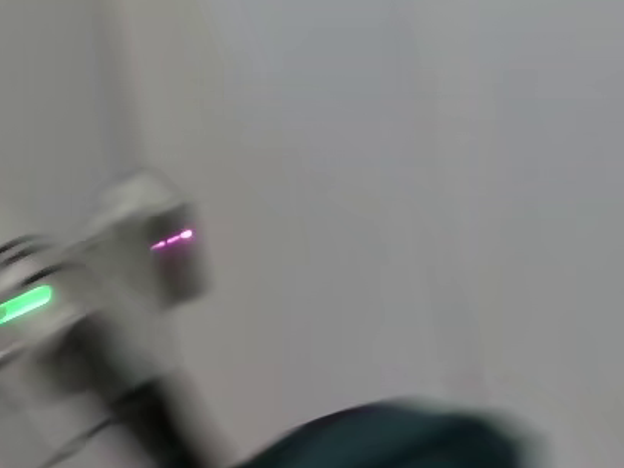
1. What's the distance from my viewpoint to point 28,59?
146.5 cm
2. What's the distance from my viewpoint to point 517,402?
73.4 cm
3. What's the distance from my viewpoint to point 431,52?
72.9 cm
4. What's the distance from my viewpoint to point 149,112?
135.0 cm
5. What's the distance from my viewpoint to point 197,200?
125.0 cm
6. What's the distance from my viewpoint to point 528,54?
63.9 cm
